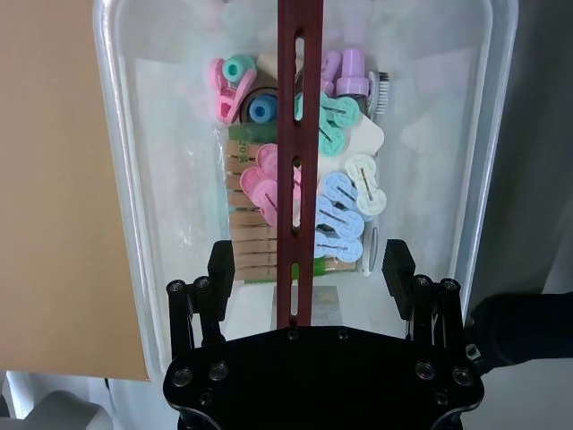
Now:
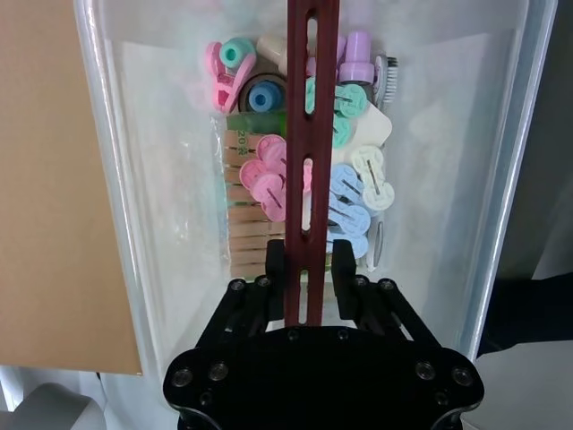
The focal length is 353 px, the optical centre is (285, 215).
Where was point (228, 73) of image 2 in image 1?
[230, 87]
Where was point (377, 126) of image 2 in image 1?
[370, 136]
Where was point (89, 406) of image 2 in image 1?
[98, 414]
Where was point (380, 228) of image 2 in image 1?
[375, 234]
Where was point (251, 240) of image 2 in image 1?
[250, 244]
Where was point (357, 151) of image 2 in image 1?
[351, 160]
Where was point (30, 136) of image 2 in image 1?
[49, 147]
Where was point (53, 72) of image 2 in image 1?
[71, 88]
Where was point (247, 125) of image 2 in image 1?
[248, 135]
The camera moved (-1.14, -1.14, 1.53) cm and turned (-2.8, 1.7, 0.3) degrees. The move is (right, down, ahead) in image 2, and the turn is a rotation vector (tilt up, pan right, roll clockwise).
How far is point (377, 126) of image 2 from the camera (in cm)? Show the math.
Same point in image 1: (370, 136)
Lens distortion: small
Without the rotation = (370, 136) rotated by (2.8, -1.7, -0.3) degrees = (359, 118)
Parallax in x = 359 - 377 = -18 px
Pixels from centre = 359 - 285 = 74 px
Depth = (focal length * move right - pixels from centre * move ahead) / parallax = (353 * (-1.14) - 74 * 1.53) / (-18) = (-402.42 - 113.22) / (-18) = -515.64 / (-18) = 28.6 cm
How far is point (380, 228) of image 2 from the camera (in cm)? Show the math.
Same point in image 1: (375, 234)
Lens distortion: small
Without the rotation = (375, 234) rotated by (2.8, -1.7, -0.3) degrees = (364, 216)
Parallax in x = 364 - 380 = -16 px
Pixels from centre = 364 - 285 = 79 px
Depth = (focal length * move right - pixels from centre * move ahead) / parallax = (353 * (-1.14) - 79 * 1.53) / (-16) = (-402.42 - 120.87) / (-16) = -523.29 / (-16) = 32.7 cm
